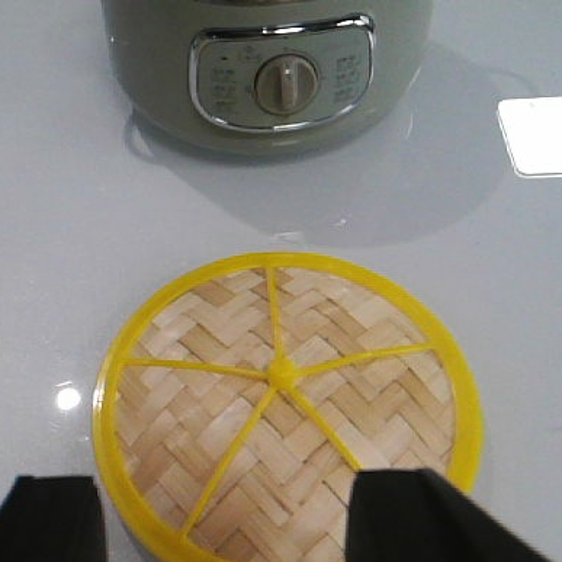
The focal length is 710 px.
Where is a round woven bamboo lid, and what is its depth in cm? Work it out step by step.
Position in the image: (275, 376)
Edges: (144, 542), (413, 299)
Size in the image = √((413 - 144)² + (542 - 299)²) = 363 px
Physical size ≈ 21.7 cm
Depth = focal length × physical size / size in the image = 710 × 21.7 / 363 = 42.4 cm
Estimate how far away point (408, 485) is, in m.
0.102
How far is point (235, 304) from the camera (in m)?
0.440
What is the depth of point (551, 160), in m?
0.529
